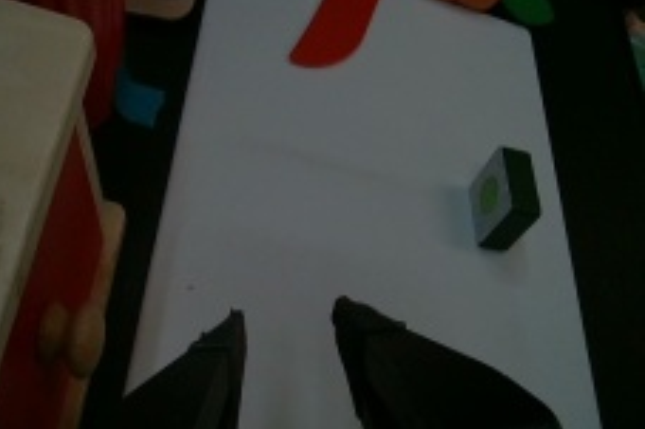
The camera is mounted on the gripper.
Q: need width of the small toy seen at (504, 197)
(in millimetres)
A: That'd be about 37mm.
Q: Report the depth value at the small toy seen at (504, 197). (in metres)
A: 0.257m, roughly.
